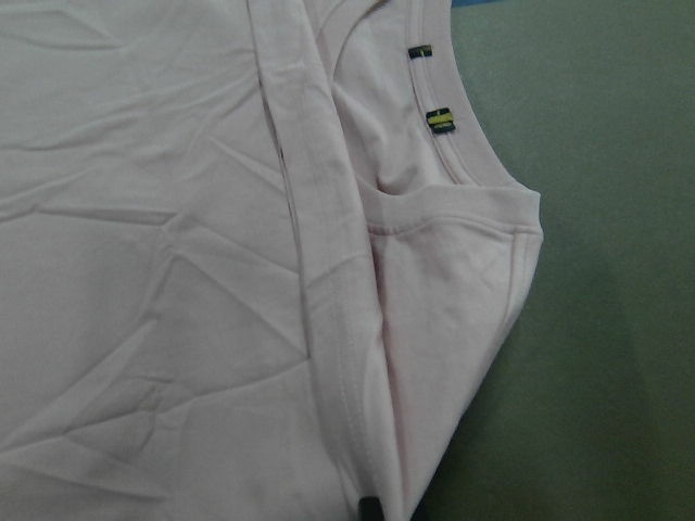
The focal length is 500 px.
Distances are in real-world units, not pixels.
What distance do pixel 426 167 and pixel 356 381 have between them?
0.119 meters

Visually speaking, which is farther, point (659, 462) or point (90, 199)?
point (90, 199)

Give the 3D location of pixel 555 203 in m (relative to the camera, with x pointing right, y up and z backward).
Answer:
(0.106, 0.028, -0.258)

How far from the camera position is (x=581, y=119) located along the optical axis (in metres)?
0.274

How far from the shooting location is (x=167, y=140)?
28.0cm

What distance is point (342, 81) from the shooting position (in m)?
0.288

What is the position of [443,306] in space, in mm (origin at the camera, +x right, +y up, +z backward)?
(46, -23, -242)

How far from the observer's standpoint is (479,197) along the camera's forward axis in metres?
0.260

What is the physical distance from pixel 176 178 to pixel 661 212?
253mm

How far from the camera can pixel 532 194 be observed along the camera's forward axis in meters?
0.260

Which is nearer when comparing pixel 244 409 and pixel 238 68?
pixel 244 409

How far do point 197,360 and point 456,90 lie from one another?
0.658 ft

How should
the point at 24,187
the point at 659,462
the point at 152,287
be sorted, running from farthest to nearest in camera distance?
the point at 24,187
the point at 152,287
the point at 659,462

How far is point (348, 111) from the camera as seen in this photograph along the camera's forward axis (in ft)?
0.916

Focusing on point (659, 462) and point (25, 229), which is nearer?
point (659, 462)

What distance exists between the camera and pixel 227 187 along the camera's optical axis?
0.882ft

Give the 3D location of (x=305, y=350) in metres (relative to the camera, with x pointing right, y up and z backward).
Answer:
(-0.020, -0.043, -0.237)

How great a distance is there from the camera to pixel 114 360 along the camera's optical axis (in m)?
0.239

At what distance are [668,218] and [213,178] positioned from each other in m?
0.236

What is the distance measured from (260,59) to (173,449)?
216 mm

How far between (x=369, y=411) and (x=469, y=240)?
98 millimetres

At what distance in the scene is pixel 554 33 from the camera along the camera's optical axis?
0.963 feet

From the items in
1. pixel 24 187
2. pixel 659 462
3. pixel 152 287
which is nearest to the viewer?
pixel 659 462
